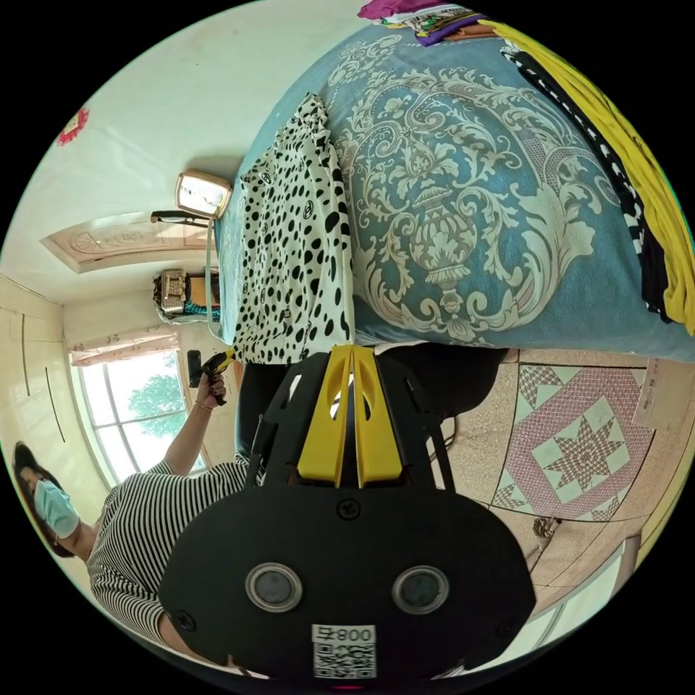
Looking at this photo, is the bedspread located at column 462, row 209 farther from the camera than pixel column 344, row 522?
Yes.
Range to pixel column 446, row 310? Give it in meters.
0.181 meters.
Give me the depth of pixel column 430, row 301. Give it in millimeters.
188 millimeters.
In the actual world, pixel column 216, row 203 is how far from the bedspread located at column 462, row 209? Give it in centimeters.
148.5 centimeters.
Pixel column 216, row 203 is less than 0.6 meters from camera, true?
No.
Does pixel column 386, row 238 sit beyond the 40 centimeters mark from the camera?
No.
